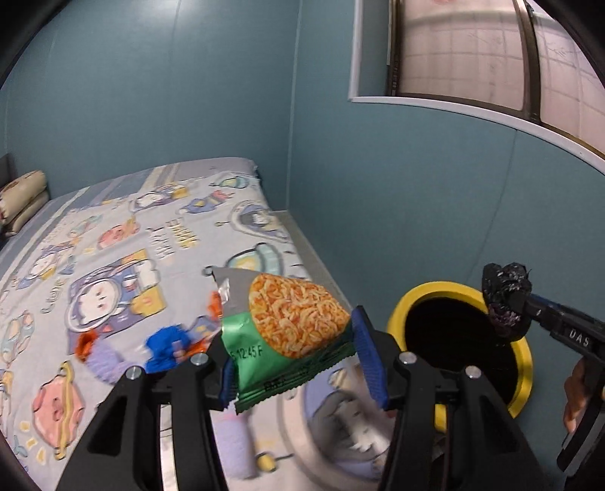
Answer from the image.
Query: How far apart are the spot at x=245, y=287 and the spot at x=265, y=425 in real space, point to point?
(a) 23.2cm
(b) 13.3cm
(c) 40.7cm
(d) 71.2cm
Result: a
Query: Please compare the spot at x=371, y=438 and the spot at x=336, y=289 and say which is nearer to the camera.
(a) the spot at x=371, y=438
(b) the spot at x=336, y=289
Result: a
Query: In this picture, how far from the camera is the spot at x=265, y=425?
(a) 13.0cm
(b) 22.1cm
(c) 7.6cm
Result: b
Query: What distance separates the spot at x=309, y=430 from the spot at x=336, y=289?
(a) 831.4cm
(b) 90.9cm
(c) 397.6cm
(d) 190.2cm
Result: b
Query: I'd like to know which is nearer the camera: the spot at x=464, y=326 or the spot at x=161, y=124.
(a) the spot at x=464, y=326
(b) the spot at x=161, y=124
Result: a
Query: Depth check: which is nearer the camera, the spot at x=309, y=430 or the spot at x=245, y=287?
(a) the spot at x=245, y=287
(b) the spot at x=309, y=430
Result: a
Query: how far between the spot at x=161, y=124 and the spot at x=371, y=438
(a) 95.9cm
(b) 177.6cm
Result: b
